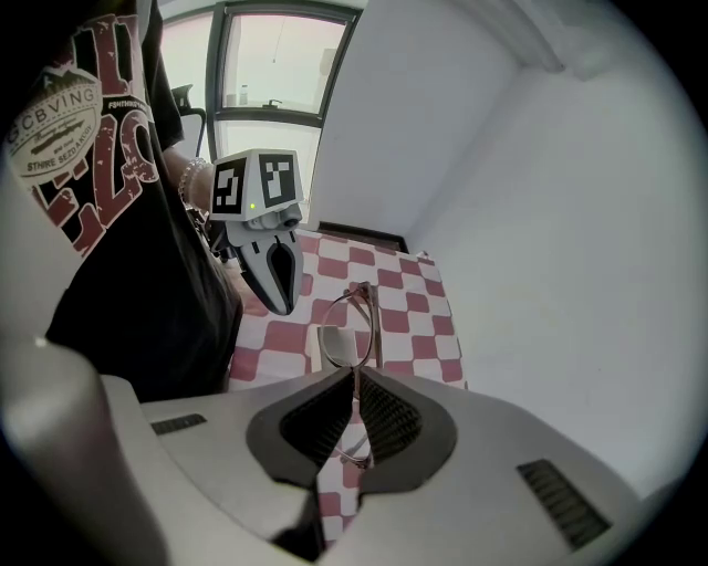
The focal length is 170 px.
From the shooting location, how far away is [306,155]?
1.224 meters

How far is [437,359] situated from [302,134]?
1713 mm

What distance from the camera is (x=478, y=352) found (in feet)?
2.832

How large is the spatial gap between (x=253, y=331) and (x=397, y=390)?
1.136 ft

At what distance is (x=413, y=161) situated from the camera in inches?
42.15

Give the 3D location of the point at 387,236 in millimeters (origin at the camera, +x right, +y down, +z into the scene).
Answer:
(345, -516, 1762)

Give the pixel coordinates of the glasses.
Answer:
(350, 322)

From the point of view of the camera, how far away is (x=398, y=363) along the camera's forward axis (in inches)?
14.93

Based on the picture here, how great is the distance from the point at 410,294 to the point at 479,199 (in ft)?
3.216

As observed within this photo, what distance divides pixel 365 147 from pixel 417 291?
3.525 ft

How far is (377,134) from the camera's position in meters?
0.892

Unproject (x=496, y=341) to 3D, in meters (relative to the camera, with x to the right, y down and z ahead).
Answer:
(0.804, 0.332, 0.765)

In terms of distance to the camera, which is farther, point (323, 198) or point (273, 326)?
point (323, 198)

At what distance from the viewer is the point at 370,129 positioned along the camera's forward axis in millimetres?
862

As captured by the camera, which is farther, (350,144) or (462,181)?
(462,181)

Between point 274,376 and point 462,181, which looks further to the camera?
point 462,181

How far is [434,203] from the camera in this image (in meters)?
1.351

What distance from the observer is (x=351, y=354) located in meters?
0.331
